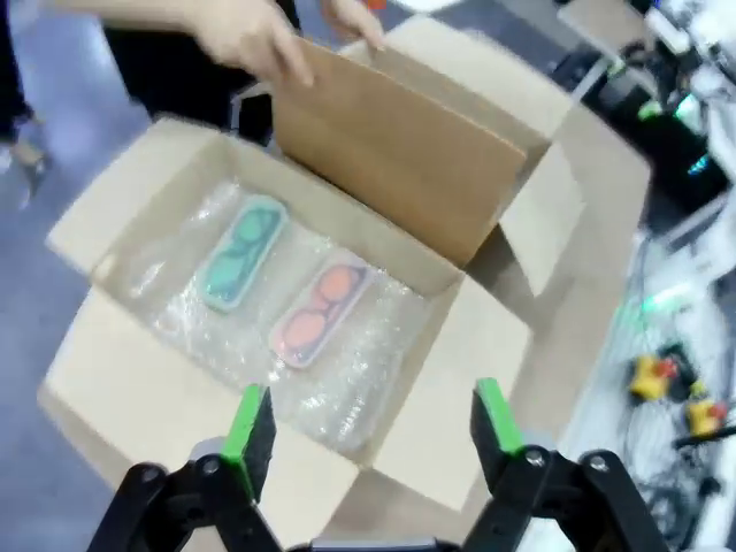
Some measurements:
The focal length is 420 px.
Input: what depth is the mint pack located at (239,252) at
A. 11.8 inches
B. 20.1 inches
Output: B
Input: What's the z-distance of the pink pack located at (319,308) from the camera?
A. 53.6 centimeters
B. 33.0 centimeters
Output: A
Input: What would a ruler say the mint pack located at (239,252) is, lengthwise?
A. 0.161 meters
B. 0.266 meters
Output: A
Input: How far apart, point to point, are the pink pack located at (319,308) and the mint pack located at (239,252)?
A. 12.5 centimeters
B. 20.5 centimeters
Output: A
